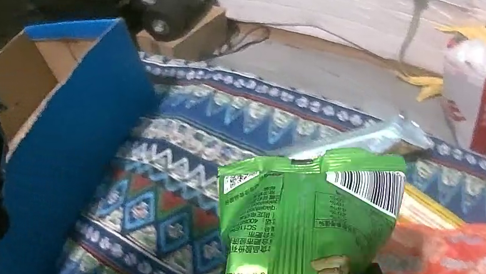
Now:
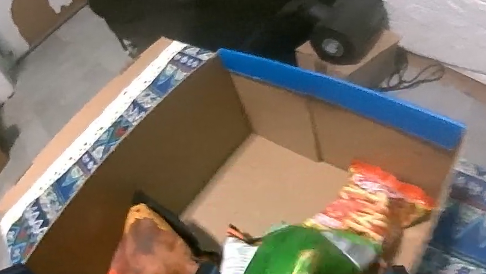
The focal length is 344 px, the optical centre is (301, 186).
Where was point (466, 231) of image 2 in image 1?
[167, 100]
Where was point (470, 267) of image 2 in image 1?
[162, 120]
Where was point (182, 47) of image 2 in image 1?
hidden
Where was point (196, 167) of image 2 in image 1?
[17, 107]
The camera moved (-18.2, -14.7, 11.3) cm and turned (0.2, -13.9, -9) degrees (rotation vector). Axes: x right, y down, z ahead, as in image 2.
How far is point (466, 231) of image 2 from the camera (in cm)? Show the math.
In image 1: (167, 100)
Lens distortion: too large to triangulate
Depth ~ 26.4 cm
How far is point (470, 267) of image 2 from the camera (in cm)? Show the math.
In image 1: (162, 120)
Lens distortion: too large to triangulate
Depth ~ 24.4 cm
